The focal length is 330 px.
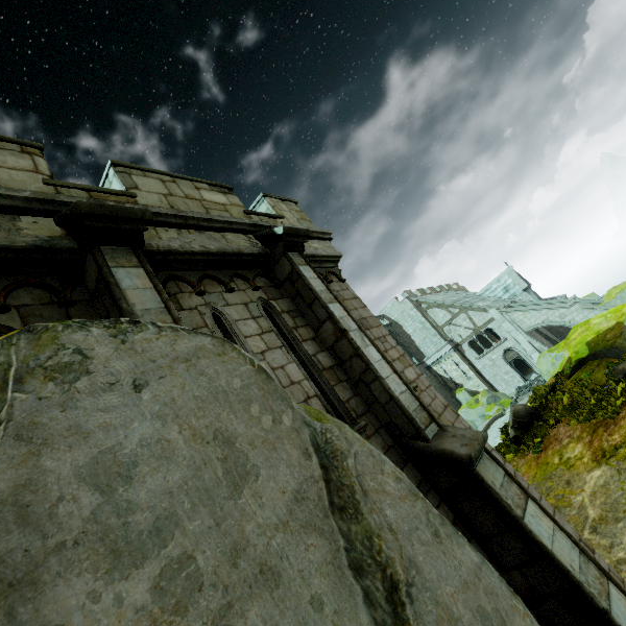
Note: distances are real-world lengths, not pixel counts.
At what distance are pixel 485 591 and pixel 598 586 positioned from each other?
3576mm

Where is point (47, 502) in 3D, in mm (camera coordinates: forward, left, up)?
(1146, 923, -660)

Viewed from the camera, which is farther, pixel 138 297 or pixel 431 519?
pixel 138 297

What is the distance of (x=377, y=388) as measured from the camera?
507 cm

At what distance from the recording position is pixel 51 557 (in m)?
1.06

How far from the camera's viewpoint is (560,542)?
416 centimetres

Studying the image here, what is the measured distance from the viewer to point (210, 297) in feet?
15.9

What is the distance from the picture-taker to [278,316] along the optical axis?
215 inches

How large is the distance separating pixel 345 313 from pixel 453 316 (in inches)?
1220

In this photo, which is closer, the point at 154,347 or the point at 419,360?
the point at 154,347

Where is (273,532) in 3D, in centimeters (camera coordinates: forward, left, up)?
(149, 18, -100)

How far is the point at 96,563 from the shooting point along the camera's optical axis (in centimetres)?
110

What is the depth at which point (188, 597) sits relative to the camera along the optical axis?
1.17 metres

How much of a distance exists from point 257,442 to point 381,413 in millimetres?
3681

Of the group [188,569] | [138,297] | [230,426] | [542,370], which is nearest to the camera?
[188,569]

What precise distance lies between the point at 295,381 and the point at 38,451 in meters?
3.59

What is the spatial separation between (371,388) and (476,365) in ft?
105

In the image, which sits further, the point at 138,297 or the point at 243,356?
the point at 138,297

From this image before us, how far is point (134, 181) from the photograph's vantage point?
17.5 ft

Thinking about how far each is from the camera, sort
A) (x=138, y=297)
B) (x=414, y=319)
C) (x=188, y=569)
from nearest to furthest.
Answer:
(x=188, y=569)
(x=138, y=297)
(x=414, y=319)

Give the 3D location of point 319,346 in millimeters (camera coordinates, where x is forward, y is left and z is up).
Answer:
(5550, -112, -573)

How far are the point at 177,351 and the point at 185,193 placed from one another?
4938 millimetres

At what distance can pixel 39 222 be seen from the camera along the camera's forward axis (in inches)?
148
